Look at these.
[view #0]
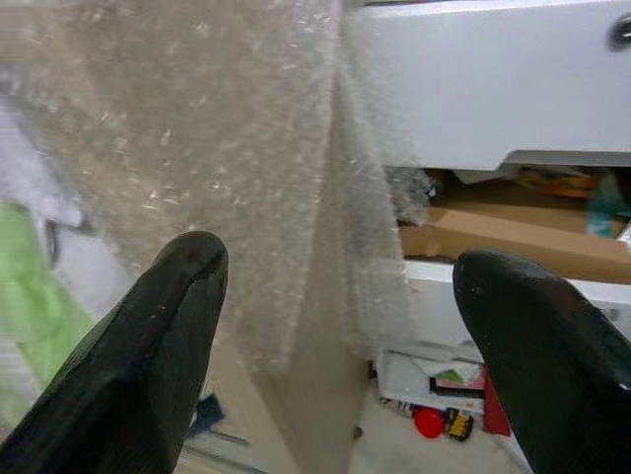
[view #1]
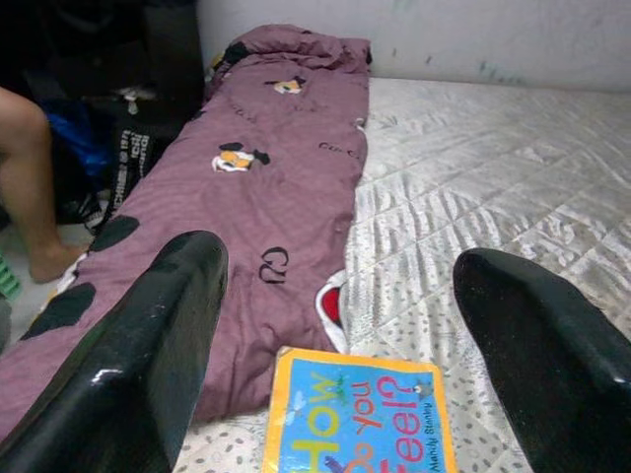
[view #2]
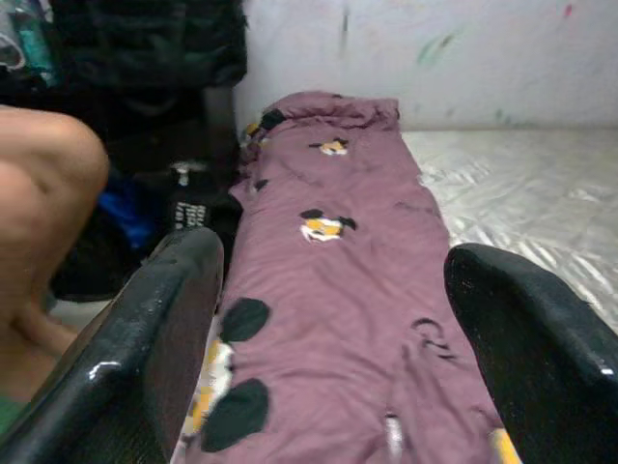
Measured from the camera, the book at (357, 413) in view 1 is forty centimetres away.
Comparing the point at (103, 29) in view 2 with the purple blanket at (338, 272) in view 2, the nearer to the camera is the purple blanket at (338, 272) in view 2.
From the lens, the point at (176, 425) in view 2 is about seven centimetres away.
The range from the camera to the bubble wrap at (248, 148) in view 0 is nineteen centimetres.
